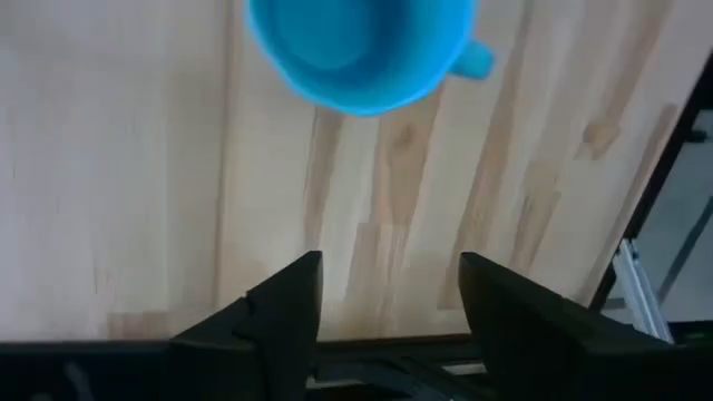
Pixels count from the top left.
Which of the spot at (126, 225) and the spot at (207, 322) is the camera farther from? Answer in JSON.
Answer:
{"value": "spot at (126, 225)"}
Does the spot at (259, 159) sit beyond the 40 cm mark from the camera? Answer in JSON.
Answer:
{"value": false}
the depth at the spot at (545, 80)? (in cm) Answer in JSON.
Answer:
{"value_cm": 26.6}
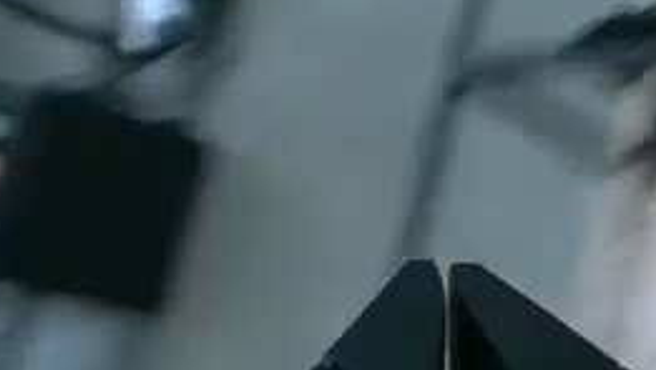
Which of the spot at (466, 245) and the spot at (106, 13) is the camera farther from? Answer in JSON.
Answer:
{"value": "spot at (106, 13)"}
Does the spot at (471, 185) sit beyond the 100 cm mark from the camera? Answer in JSON.
Answer:
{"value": true}
the depth at the spot at (144, 341)? (in cm) Answer in JSON.
Answer:
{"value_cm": 267.7}
